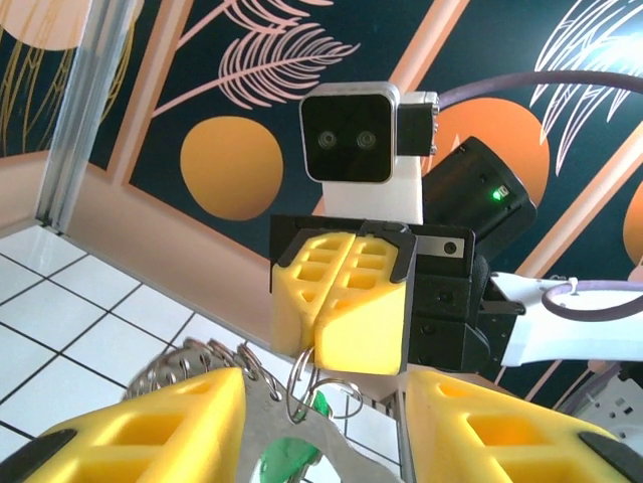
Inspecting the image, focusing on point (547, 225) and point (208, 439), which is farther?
point (547, 225)

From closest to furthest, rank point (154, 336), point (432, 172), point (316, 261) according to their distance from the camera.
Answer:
point (316, 261)
point (432, 172)
point (154, 336)

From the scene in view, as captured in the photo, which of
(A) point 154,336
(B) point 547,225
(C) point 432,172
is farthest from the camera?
(B) point 547,225

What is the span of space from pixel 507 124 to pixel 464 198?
424mm

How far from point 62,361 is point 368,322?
19.35 inches

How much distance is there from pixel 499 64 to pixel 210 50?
0.429 metres

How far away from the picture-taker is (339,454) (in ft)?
0.417

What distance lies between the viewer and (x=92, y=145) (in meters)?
0.678

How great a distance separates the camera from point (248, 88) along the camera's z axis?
2.028ft

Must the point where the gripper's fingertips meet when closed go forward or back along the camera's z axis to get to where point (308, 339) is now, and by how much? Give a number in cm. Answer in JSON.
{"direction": "forward", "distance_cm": 3.1}

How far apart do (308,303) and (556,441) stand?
82 millimetres

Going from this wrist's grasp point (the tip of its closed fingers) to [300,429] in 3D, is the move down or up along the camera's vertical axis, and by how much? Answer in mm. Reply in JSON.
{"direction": "down", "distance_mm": 24}

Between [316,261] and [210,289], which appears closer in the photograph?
[316,261]

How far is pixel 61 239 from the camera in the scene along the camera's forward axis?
653 mm

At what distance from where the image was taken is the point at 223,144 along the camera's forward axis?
65.4 cm

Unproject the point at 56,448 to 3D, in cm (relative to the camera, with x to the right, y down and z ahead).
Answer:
(-4.0, 3.1, 6.0)

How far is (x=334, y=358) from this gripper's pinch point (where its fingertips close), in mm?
32

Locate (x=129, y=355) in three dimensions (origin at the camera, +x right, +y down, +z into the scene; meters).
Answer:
(-0.257, 0.151, 0.534)

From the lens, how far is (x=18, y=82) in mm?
521

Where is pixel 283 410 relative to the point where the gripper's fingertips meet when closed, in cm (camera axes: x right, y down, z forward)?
(-1.3, 1.8, 3.0)

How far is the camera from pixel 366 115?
6.92 inches

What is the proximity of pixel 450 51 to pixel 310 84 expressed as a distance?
8.18 inches

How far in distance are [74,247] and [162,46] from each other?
35.3cm

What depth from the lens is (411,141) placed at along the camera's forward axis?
18.2cm

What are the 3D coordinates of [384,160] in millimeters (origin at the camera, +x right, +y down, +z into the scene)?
(30, -39, 184)

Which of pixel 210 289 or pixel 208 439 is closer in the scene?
pixel 208 439

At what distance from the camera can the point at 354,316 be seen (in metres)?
0.128
